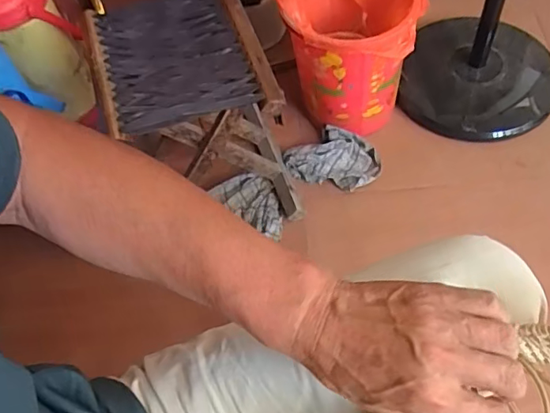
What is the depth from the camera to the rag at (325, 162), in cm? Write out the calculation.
Opposite edges: (284, 151), (380, 172)
Physical size across the line of sight: about 20.3 cm
Size in the image = sqrt((380 - 284)^2 + (172 - 151)^2) = 98 px
Focal length: about 520 px
Distance from the camera = focal length * physical size / size in the image = 520 * 20.3 / 98 = 107.7 cm
